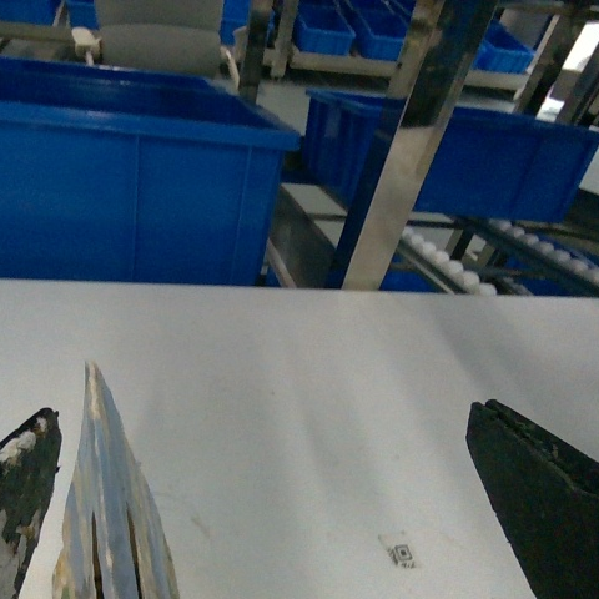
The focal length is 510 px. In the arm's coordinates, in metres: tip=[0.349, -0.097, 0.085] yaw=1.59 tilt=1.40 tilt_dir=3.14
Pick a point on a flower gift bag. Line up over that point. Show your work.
Flower gift bag: pixel (109, 512)
Where the gripper would land: below the image
Error right in the image: about -0.035 m
Error up in the image: about 0.010 m
Image right, in the arm's axes = (cos(yaw), sin(yaw)) = (cos(1.59), sin(1.59)) = (-0.019, 1.000)
Image up, in the arm's axes = (-sin(yaw), cos(yaw)) = (-1.000, -0.019)
Move = error right * image right + error up * image up = -0.035 * (-0.019, 1.000) + 0.010 * (-1.000, -0.019) = (-0.009, -0.035) m
Goal = tip + move = (0.349, -0.097) + (-0.009, -0.035) = (0.340, -0.132) m
Distance to move = sqrt((-0.009)^2 + (-0.035)^2) = 0.036 m
Lined up before the move (within 0.02 m)? 0.036 >= 0.02, so no
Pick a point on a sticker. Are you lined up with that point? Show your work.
Sticker: pixel (398, 549)
Where the gripper would land: below the image
Error right in the image: about 0.115 m
Error up in the image: about 0.066 m
Image right, in the arm's axes = (cos(yaw), sin(yaw)) = (cos(1.59), sin(1.59)) = (-0.019, 1.000)
Image up, in the arm's axes = (-sin(yaw), cos(yaw)) = (-1.000, -0.019)
Move = error right * image right + error up * image up = 0.115 * (-0.019, 1.000) + 0.066 * (-1.000, -0.019) = (-0.068, 0.114) m
Goal = tip + move = (0.349, -0.097) + (-0.068, 0.114) = (0.281, 0.017) m
Distance to move = sqrt((-0.068)^2 + 0.114^2) = 0.133 m
Lined up (within 0.02 m)? 0.133 >= 0.02, so no
